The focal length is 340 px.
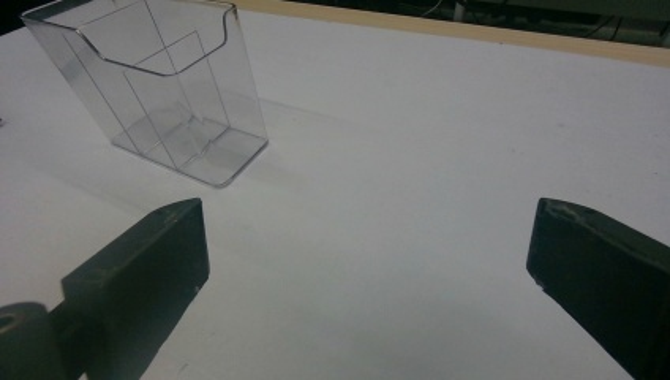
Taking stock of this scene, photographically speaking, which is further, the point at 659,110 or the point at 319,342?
the point at 659,110

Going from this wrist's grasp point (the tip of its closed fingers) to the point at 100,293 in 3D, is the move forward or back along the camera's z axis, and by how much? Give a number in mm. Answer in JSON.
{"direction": "back", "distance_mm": 56}

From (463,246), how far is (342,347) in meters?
0.09

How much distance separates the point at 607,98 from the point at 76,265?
0.40m

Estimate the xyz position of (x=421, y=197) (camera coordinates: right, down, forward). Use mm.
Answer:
(56, 5, 221)

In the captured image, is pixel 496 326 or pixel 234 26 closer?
pixel 496 326

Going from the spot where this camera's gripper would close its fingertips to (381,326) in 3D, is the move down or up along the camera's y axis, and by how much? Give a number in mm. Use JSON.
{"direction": "down", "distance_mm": 60}

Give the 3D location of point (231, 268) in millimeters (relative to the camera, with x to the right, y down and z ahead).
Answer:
(-58, 45, 194)

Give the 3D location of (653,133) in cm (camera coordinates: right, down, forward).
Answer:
(23.0, -4.0, 24.6)

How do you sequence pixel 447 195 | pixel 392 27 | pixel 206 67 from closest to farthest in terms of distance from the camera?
1. pixel 206 67
2. pixel 447 195
3. pixel 392 27

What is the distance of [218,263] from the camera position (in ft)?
0.65

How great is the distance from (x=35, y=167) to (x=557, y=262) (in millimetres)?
344

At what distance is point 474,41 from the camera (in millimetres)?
357

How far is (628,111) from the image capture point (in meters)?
0.27

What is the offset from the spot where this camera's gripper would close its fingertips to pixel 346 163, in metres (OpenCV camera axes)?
(0.000, -0.025, 0.134)

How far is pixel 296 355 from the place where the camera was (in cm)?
16.0

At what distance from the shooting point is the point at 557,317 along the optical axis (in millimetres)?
164

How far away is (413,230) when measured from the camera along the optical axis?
20.4 cm

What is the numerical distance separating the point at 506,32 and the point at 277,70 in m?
0.28

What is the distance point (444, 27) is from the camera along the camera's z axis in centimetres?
42.4

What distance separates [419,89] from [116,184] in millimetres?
256

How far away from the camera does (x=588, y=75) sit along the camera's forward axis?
0.30 m

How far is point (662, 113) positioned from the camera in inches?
10.24

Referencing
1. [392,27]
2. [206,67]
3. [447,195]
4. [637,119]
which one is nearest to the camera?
[206,67]

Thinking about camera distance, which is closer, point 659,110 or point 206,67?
point 206,67

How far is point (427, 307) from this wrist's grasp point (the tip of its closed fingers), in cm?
8.8

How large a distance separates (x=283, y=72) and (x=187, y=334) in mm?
257
